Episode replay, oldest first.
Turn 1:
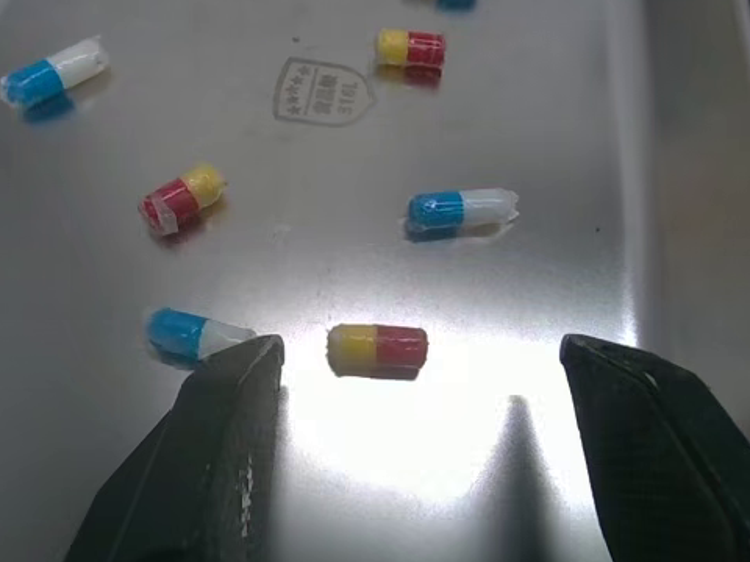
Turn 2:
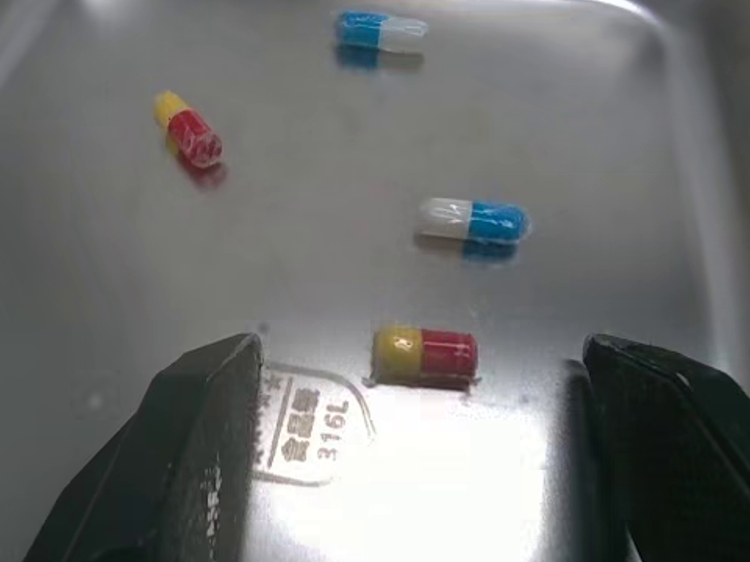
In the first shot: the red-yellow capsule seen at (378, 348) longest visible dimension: 18 mm
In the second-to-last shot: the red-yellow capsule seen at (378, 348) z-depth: 112 mm
